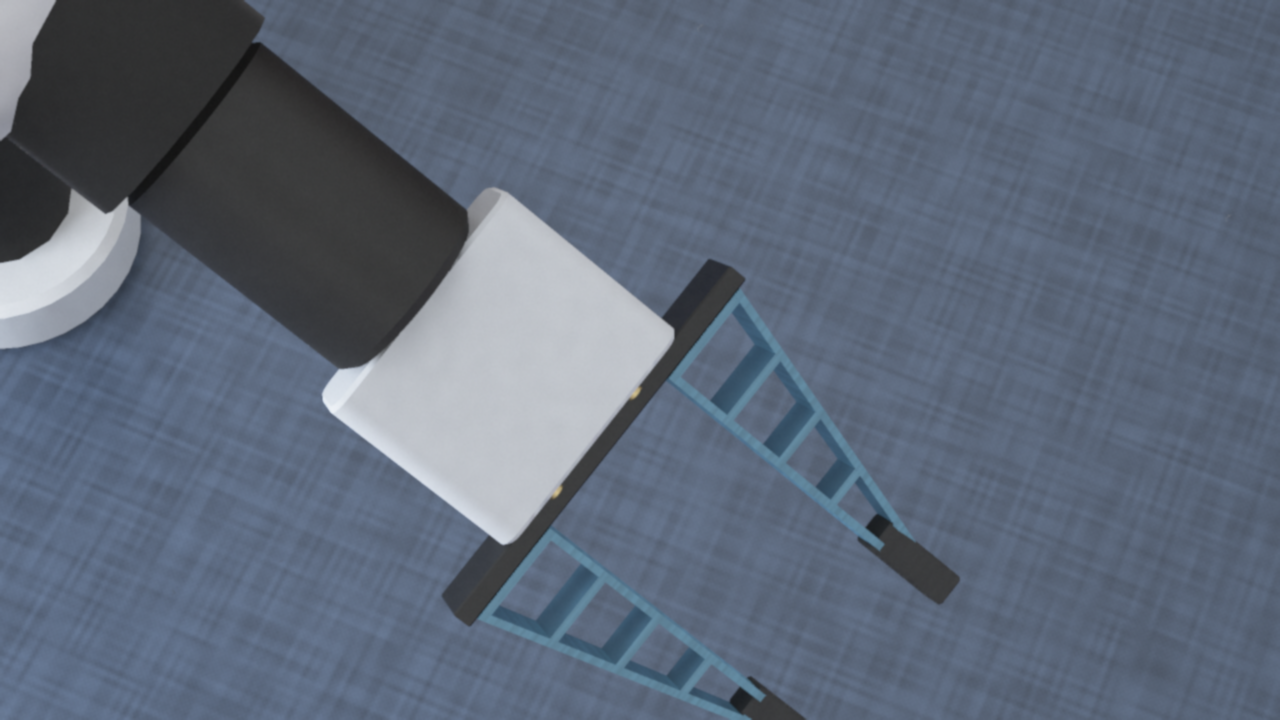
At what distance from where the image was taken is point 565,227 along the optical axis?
107.8cm

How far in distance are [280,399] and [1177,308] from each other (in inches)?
15.07

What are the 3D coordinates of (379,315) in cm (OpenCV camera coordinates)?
(-6.7, -1.1, 63.6)

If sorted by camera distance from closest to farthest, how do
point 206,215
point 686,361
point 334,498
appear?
point 206,215 → point 686,361 → point 334,498

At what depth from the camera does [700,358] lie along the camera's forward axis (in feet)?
3.446

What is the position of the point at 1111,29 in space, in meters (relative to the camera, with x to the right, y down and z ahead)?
(0.213, -0.149, 1.121)

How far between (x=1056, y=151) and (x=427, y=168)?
277 mm

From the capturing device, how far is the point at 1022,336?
1.054 meters

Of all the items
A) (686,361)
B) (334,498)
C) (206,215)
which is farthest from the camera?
(334,498)

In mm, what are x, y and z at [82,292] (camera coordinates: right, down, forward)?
(-233, -28, 1038)

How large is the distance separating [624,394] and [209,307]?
1.436ft

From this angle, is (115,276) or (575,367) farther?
(115,276)

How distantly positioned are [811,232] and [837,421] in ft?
0.297

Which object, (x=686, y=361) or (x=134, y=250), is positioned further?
(x=134, y=250)

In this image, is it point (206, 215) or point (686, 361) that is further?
point (686, 361)

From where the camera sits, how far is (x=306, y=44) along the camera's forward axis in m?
1.120

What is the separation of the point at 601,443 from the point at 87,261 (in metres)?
0.430

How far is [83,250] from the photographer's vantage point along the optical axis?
1.035 meters

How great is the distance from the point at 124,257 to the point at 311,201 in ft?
1.476

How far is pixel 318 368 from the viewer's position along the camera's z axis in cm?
104.9

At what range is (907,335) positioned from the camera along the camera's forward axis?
1.055 m

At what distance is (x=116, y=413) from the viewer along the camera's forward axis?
104.1cm

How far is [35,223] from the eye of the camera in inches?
40.18
